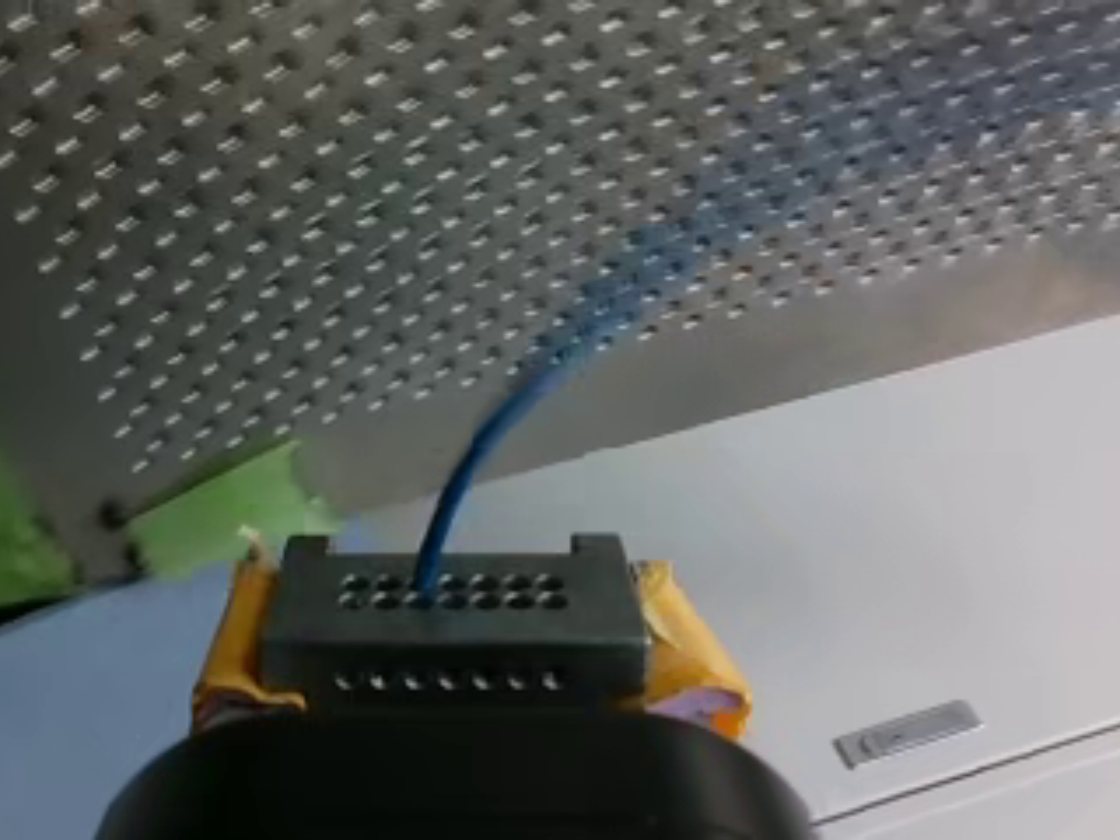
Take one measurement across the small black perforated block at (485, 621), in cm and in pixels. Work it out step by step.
Actual size ≈ 4.0 cm
Opposite edges: (267, 621), (642, 621)
Size in the image = 642 − 267 = 375 px
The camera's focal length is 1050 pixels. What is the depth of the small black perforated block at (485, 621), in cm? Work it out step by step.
Distance from the camera = focal length × actual size / size in the image = 1050 × 4.0 / 375 = 11.2 cm
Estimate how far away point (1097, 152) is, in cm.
44.7
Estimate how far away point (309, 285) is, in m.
0.39
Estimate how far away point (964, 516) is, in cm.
97.2
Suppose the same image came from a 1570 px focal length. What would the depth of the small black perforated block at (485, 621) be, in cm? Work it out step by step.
Distance from the camera = focal length × actual size / size in the image = 1570 × 4.0 / 375 = 16.7 cm
